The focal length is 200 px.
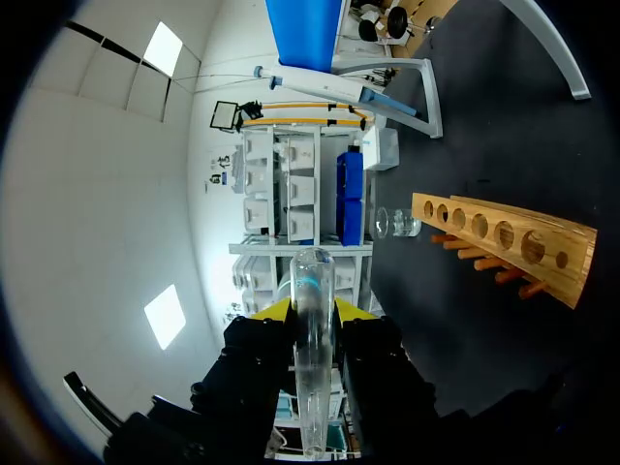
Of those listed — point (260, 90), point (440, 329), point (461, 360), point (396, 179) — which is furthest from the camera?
point (260, 90)

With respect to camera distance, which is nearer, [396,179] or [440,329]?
[440,329]

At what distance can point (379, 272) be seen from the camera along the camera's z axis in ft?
2.184

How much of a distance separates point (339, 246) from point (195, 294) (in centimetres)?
217.0

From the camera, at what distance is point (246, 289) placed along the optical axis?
2038mm

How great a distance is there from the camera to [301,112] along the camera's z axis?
2.107 m

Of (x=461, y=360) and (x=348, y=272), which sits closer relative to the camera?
(x=461, y=360)

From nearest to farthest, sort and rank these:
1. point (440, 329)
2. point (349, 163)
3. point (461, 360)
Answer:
point (461, 360), point (440, 329), point (349, 163)

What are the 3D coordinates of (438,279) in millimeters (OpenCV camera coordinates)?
(223, 96, 310)

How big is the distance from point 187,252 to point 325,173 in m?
2.059

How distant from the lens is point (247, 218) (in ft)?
5.996

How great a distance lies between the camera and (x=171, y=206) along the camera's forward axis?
2009 millimetres

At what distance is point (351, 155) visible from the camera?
1.667 metres

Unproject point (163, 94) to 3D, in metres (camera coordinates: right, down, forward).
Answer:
(-1.689, -1.472, 1.447)

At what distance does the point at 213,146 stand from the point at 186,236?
122.5 cm

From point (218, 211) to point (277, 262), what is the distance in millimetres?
1038

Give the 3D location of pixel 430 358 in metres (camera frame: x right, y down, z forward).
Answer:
(0.226, 0.258, 0.287)

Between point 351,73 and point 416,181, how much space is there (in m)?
2.411

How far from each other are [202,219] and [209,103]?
5.158 ft

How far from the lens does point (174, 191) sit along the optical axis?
2.046 metres

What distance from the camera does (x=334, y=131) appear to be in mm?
2106

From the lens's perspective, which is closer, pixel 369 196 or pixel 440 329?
pixel 440 329

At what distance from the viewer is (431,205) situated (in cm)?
22.4
